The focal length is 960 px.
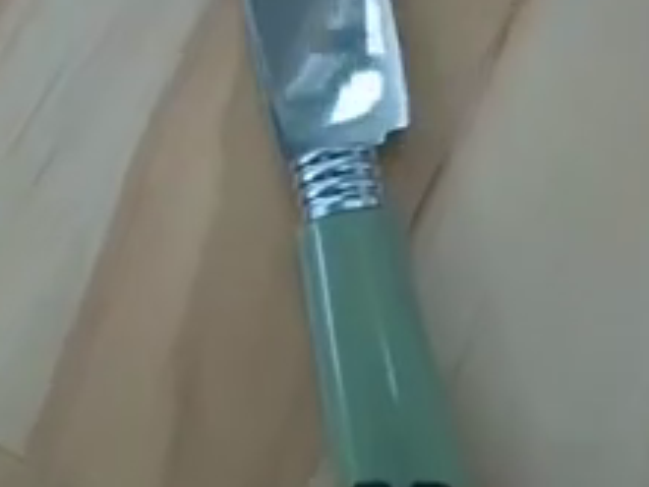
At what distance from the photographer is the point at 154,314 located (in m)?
0.122

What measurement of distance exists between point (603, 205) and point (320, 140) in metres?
0.037

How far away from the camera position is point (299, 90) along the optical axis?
0.388 feet

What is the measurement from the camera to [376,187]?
117mm

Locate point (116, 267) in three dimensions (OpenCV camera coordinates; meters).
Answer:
(-0.027, 0.003, 0.124)

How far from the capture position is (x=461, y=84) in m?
0.126

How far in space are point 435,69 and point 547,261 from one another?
29mm

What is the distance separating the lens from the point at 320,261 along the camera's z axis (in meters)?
0.115

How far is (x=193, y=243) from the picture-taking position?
0.406ft

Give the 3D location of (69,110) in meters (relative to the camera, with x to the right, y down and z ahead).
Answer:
(-0.034, -0.017, 0.129)

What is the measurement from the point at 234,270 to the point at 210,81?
0.026 meters

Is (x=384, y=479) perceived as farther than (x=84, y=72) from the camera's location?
No

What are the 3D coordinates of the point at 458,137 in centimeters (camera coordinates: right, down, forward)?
(1.7, -1.3, 12.5)

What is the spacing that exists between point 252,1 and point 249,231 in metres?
0.028

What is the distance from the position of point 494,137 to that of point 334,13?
25mm

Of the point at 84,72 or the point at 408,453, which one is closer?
the point at 408,453

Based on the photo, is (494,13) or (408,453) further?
(494,13)

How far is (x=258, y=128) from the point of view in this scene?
0.127m

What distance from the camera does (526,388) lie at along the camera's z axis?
0.383ft

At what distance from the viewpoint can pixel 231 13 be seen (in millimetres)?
131
